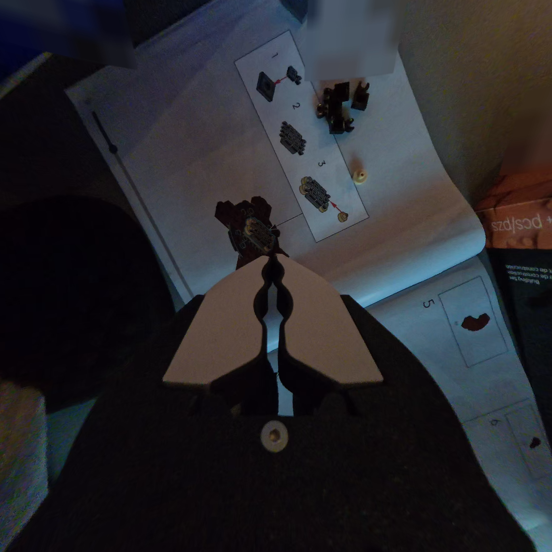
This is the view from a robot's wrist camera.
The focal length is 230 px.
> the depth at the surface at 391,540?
3.7 centimeters
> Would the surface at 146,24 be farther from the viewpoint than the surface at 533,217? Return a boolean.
True
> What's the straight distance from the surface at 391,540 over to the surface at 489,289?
15.5 centimeters
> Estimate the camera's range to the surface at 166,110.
13.7 centimeters
